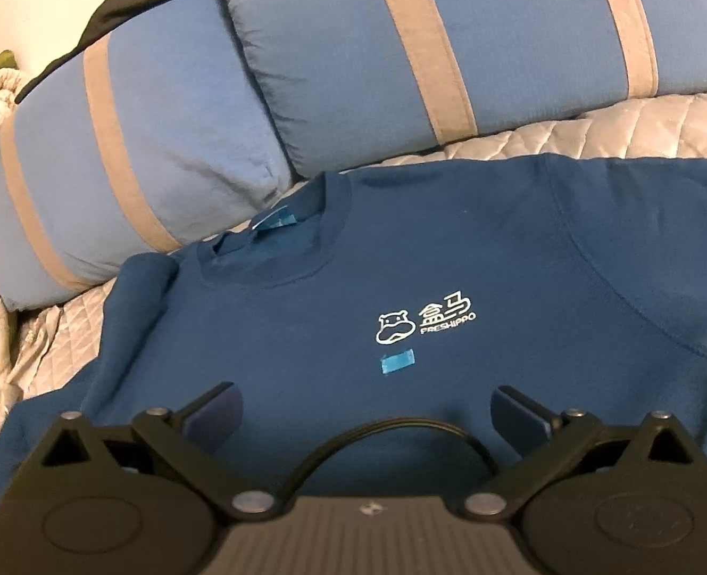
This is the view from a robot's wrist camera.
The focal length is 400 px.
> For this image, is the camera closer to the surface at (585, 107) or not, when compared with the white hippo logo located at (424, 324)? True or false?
False
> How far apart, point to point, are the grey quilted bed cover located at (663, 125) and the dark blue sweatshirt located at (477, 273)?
227mm
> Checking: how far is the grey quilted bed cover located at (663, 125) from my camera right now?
238mm
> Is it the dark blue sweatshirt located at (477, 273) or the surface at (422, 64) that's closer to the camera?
The dark blue sweatshirt located at (477, 273)
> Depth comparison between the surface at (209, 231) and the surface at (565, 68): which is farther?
The surface at (209, 231)
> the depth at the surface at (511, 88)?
315mm
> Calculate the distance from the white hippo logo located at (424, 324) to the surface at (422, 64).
244mm
